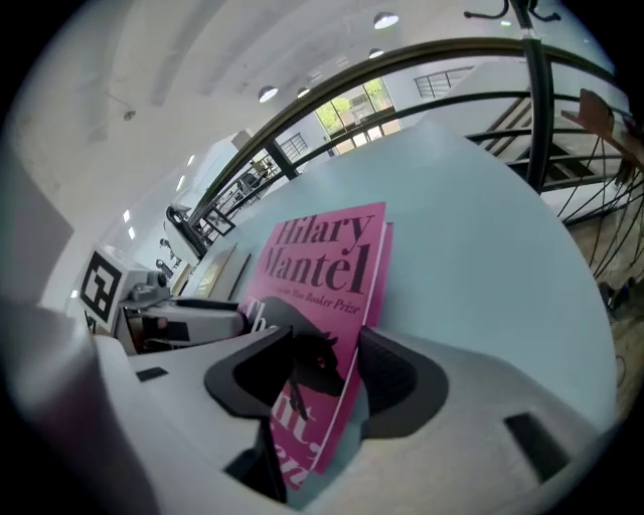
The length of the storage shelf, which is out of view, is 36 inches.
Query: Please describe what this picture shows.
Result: The picture shows a wide-angle view of a gripper positioned at a book on a pale table, with black railings and a bright interior in the background.
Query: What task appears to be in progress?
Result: The gripper appears to be grasping a book on the table.
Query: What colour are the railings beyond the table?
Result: Black
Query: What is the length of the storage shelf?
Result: The storage shelf is 36 inches long.
Query: Quick one: depth of the spot at pixel column 269, row 226? Roughly is fine.
Result: 43 cm
